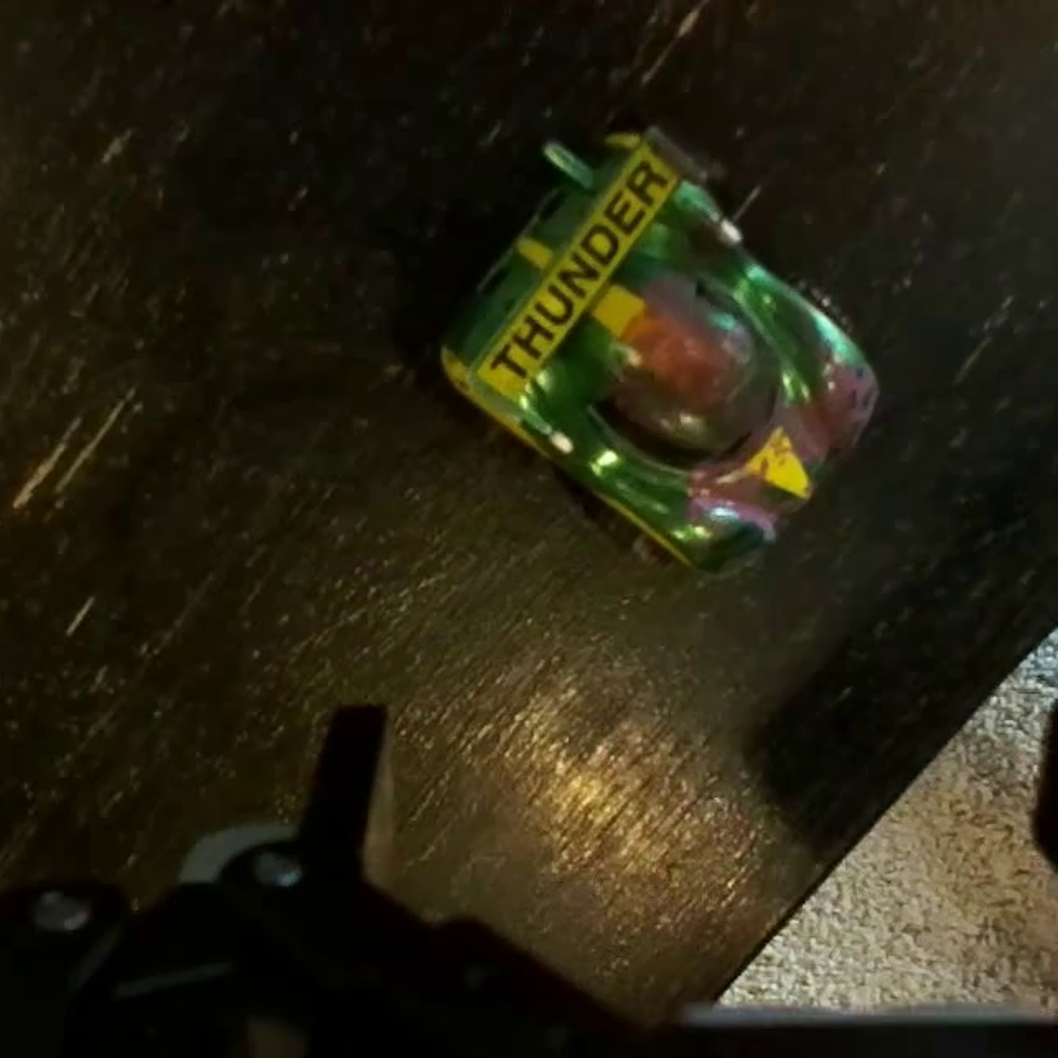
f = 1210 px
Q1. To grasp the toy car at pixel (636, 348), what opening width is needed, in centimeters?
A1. about 4.9 cm

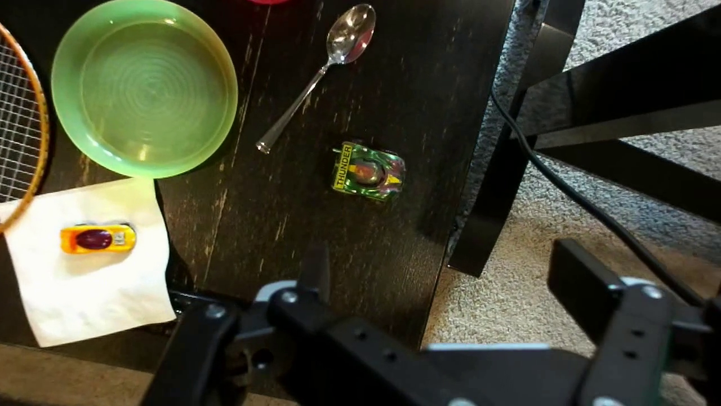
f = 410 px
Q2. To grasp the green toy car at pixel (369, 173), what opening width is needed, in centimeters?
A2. about 5.1 cm

